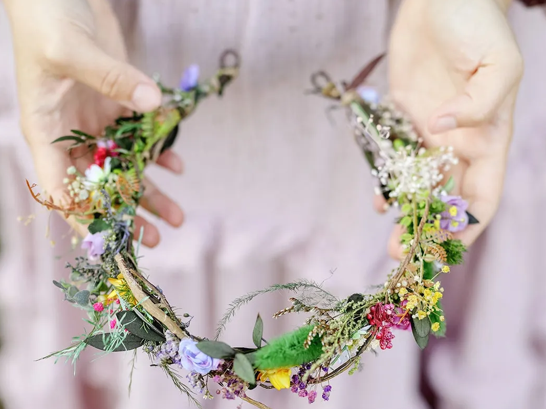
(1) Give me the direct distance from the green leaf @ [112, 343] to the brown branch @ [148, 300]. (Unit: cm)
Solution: Somewhere around 2.8 cm.
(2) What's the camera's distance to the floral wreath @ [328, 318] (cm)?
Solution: Its depth is about 62.1 cm.
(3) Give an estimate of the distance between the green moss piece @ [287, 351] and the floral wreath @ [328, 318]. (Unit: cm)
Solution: Roughly 3.0 cm.
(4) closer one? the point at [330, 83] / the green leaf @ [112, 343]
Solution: The green leaf @ [112, 343], it seems.
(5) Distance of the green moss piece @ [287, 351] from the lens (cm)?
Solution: The green moss piece @ [287, 351] sits about 60.5 cm away.
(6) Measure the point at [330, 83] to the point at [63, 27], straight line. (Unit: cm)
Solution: Best guess: 16.1 cm.
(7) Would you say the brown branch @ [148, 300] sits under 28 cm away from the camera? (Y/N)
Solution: N
